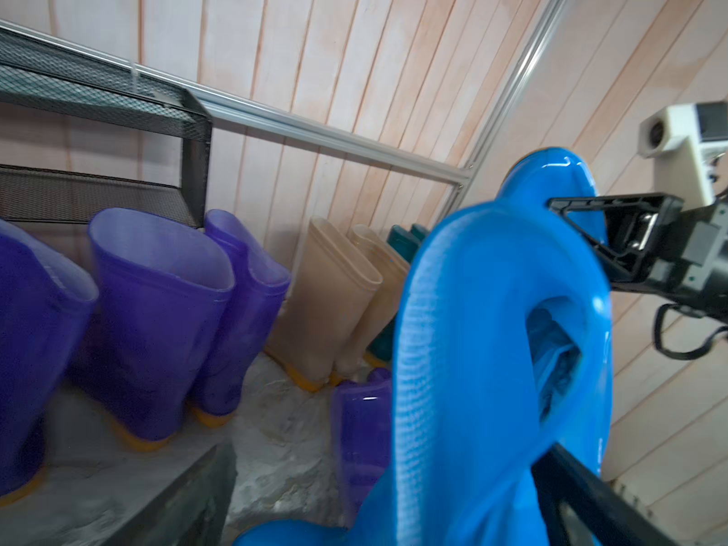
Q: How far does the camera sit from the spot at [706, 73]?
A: Approximately 54.2 centimetres.
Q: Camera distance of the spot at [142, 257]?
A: About 31.1 centimetres from the camera.
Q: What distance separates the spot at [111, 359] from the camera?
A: 37.8 centimetres.
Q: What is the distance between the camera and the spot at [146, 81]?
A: It's 38.6 centimetres away.
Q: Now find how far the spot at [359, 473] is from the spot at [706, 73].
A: It's about 89.7 centimetres.
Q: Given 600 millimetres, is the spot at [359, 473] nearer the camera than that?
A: Yes
